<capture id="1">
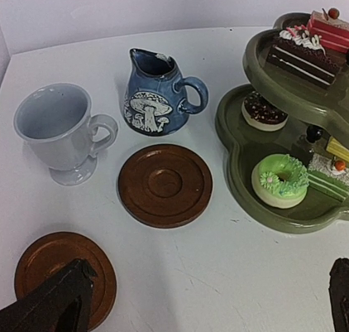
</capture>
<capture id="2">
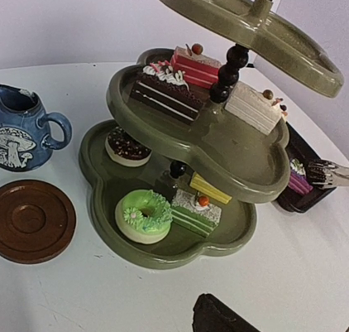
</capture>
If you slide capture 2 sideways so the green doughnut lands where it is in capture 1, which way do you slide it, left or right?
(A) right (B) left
A
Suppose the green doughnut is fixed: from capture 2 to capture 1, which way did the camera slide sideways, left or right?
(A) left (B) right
A
